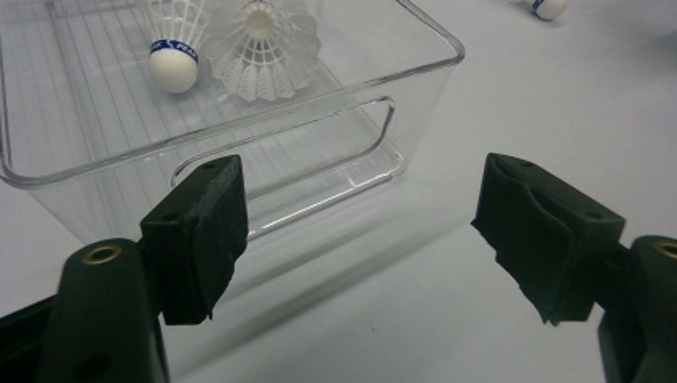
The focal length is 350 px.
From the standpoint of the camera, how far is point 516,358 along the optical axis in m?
0.148

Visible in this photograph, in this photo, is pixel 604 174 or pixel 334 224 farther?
pixel 604 174

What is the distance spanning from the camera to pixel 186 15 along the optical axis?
0.196 meters

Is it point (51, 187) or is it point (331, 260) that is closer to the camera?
point (51, 187)

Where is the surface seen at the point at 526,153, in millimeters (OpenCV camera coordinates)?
(121, -24, 223)

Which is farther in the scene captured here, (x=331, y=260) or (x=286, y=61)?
(x=286, y=61)

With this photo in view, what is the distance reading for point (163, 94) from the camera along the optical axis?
0.212 m

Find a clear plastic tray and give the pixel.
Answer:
(415, 75)

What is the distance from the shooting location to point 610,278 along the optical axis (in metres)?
0.070

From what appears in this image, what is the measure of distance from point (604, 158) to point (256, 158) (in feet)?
0.744

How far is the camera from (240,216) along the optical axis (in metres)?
0.098

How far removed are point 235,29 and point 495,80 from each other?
0.636ft

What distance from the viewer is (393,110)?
0.144 m

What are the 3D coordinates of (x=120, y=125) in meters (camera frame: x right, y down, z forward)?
(-0.123, -0.037, 0.193)

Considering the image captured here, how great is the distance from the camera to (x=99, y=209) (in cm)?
10.0

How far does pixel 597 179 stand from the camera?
21.8 centimetres

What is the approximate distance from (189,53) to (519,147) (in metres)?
0.211

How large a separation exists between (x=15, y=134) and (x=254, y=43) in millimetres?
142
